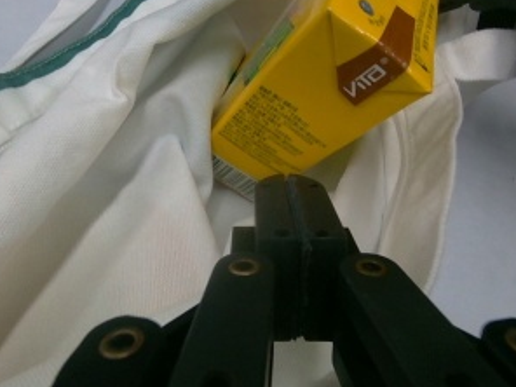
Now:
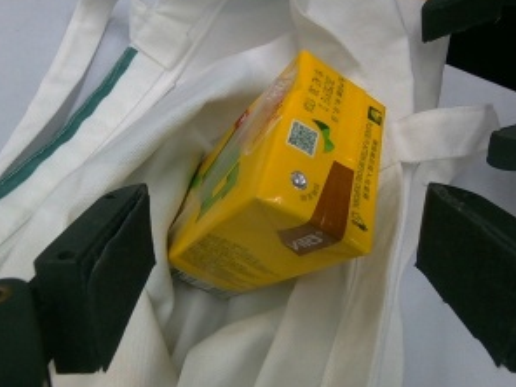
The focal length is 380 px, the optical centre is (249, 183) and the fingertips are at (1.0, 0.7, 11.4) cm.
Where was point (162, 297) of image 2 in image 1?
[203, 176]
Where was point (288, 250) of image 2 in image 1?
[343, 98]
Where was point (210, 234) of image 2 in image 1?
[262, 87]
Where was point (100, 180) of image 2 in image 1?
[153, 33]
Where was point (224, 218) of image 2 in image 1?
[284, 54]
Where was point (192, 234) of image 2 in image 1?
[242, 96]
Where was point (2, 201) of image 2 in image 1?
[38, 80]
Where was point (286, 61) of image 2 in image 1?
out of view
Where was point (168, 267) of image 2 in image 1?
[209, 148]
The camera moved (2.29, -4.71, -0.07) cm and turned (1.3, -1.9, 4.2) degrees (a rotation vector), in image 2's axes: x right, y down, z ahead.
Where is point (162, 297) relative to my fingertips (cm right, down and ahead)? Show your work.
Match in image 1: (203, 176)
Lens distortion: small
Without the rotation = (203, 176) rotated by (-1.3, 1.9, -4.2) degrees = (216, 188)
Disparity in y = 188 - 297 = -109 px
Pixels from centre = 188 - 183 = 5 px
Depth = (focal length · move down - pixels from centre · move ahead) / disparity = (380 · (-4.71) - 5 · (-0.07)) / (-109) = (-1789.8 - (-0.35)) / (-109) = -1789.45 / (-109) = 16.4 cm
Right of the camera = (x - centre x) · depth / focal length = (162 - 249) · 16.4 / 380 = -3.8 cm
Down from the camera = (y - centre y) · depth / focal length = (297 - 183) · 16.4 / 380 = 4.9 cm
From the fingertips = (right, down, depth) - fingertips = (-3.8, 4.9, 16.4) - (1.0, 0.7, 11.4) = (-4.8, 4.2, 5.0) cm
Would closing now pinch that exact spot? no
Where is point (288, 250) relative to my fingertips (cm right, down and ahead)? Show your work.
Match in image 1: (343, 98)
Lens distortion: small
Without the rotation = (343, 98) rotated by (-1.3, 1.9, -4.2) degrees = (350, 99)
Disparity in y = 99 - 250 = -151 px
Pixels from centre = 99 - 183 = -84 px
Depth = (focal length · move down - pixels from centre · move ahead) / disparity = (380 · (-4.71) - (-84) · (-0.07)) / (-151) = (-1789.8 - 5.88) / (-151) = -1795.68 / (-151) = 11.9 cm
Right of the camera = (x - centre x) · depth / focal length = (288 - 249) · 11.9 / 380 = 1.2 cm
Down from the camera = (y - centre y) · depth / focal length = (250 - 183) · 11.9 / 380 = 2.1 cm
From the fingertips = (right, down, depth) - fingertips = (1.2, 2.1, 11.9) - (1.0, 0.7, 11.4) = (0.2, 1.4, 0.5) cm
Would closing now pinch that exact spot? maybe
